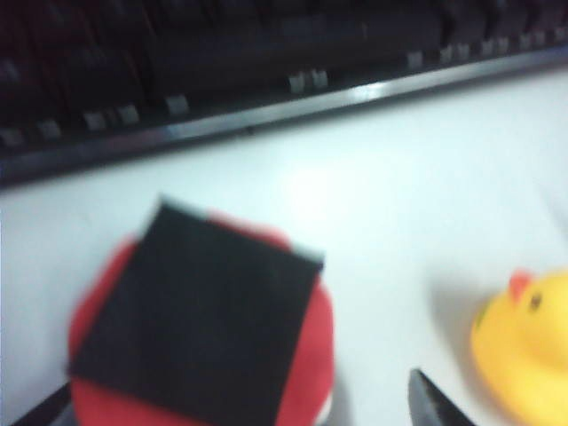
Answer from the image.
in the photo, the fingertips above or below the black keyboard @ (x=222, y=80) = below
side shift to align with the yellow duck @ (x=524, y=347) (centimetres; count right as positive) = 7.5
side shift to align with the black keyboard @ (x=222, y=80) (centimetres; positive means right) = -1.4
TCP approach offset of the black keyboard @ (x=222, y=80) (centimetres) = 7.2
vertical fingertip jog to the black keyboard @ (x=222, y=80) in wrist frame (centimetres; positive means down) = -5.3
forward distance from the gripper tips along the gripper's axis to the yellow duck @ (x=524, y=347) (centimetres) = 1.8
